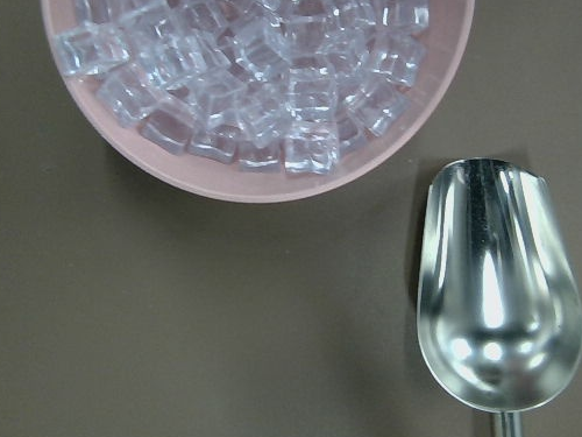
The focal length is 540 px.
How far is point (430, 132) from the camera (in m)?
0.347
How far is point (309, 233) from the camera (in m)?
0.354
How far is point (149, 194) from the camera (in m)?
0.353
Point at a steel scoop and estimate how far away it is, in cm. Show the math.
Position in the image: (499, 316)
Endpoints: (418, 301), (580, 301)
Size in the image = 580 - 418 = 162 px
Physical size ≈ 9.8 cm
Depth = focal length · physical size / size in the image = 540 · 9.8 / 162 = 32.7 cm
